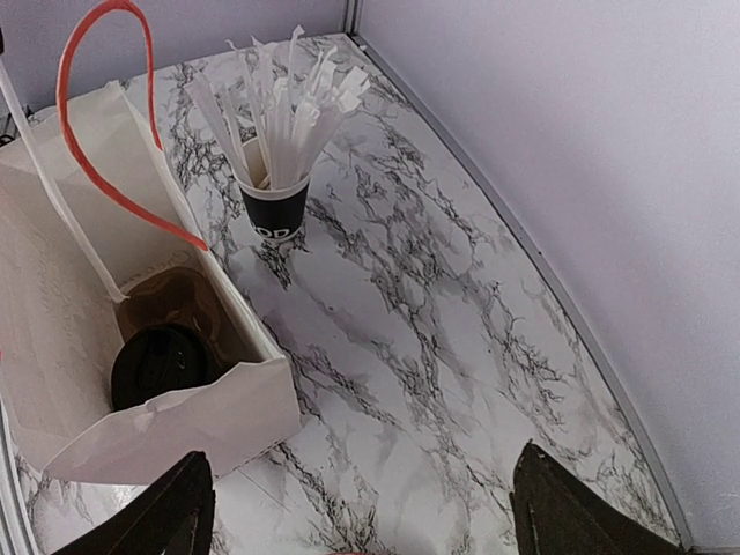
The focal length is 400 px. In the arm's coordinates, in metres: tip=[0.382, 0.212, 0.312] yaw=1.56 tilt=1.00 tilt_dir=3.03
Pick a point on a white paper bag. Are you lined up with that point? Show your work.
White paper bag: at (60, 335)
Going straight down, the gripper lands at: (317, 486)
Error right in the image: about -0.183 m
Error up in the image: about 0.072 m
Image right, in the arm's axes = (cos(yaw), sin(yaw)) = (cos(1.56), sin(1.56)) = (0.011, 1.000)
Image up, in the arm's axes = (-sin(yaw), cos(yaw)) = (-1.000, 0.011)
Move = error right * image right + error up * image up = -0.183 * (0.011, 1.000) + 0.072 * (-1.000, 0.011) = (-0.074, -0.182) m
New position = tip + move = (0.382, 0.212) + (-0.074, -0.182) = (0.308, 0.030) m
Distance to move = sqrt((-0.074)^2 + (-0.182)^2) = 0.196 m
Lined up (within 0.02 m)? 0.196 >= 0.02, so no
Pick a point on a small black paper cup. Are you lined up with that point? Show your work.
Small black paper cup: at (273, 211)
Going straight down, the gripper lands at: (317, 486)
Error right in the image: about -0.059 m
Error up in the image: about 0.268 m
Image right, in the arm's axes = (cos(yaw), sin(yaw)) = (cos(1.56), sin(1.56)) = (0.011, 1.000)
Image up, in the arm's axes = (-sin(yaw), cos(yaw)) = (-1.000, 0.011)
Move = error right * image right + error up * image up = -0.059 * (0.011, 1.000) + 0.268 * (-1.000, 0.011) = (-0.269, -0.056) m
New position = tip + move = (0.382, 0.212) + (-0.269, -0.056) = (0.113, 0.156) m
Distance to move = sqrt((-0.269)^2 + (-0.056)^2) = 0.275 m
Lined up (within 0.02 m)? 0.275 >= 0.02, so no
